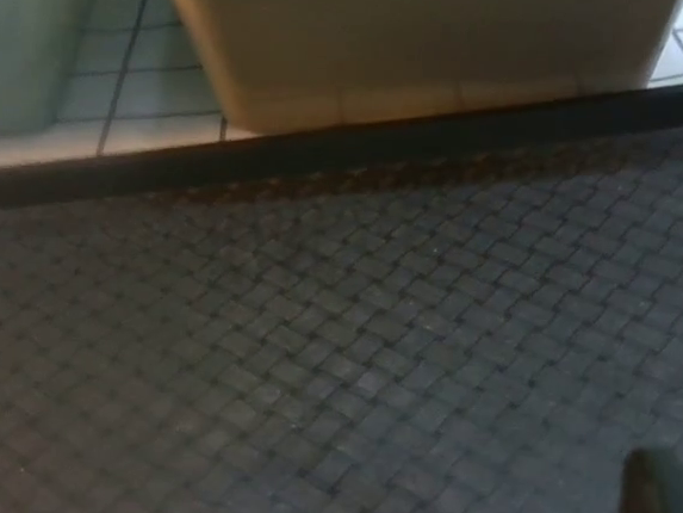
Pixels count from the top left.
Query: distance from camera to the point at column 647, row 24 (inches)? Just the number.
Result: 16
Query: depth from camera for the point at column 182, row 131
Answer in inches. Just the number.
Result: 17
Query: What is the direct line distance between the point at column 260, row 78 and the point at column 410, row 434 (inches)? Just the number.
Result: 6
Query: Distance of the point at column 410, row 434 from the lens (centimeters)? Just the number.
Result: 31
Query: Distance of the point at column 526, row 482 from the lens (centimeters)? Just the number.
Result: 29
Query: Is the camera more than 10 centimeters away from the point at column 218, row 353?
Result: Yes
